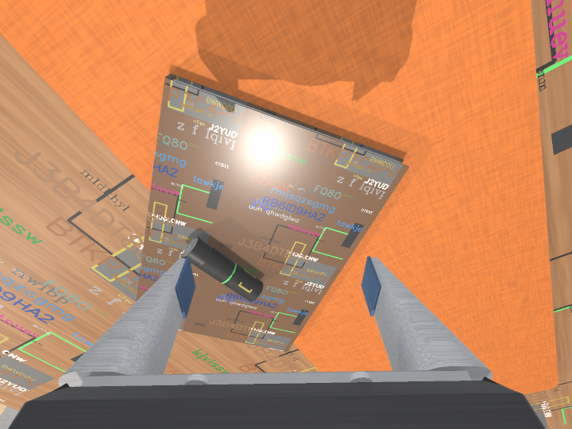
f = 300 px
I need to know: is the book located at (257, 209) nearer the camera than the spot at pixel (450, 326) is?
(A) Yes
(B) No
(A)
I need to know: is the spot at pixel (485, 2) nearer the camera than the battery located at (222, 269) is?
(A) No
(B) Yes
(B)
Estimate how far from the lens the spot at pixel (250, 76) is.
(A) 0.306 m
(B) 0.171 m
(B)
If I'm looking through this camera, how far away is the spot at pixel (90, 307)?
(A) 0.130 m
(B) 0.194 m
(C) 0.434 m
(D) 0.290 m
(D)
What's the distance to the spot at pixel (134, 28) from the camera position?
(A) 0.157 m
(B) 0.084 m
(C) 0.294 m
(A)
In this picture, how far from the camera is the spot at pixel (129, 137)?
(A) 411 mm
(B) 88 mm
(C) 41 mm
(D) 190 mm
(D)
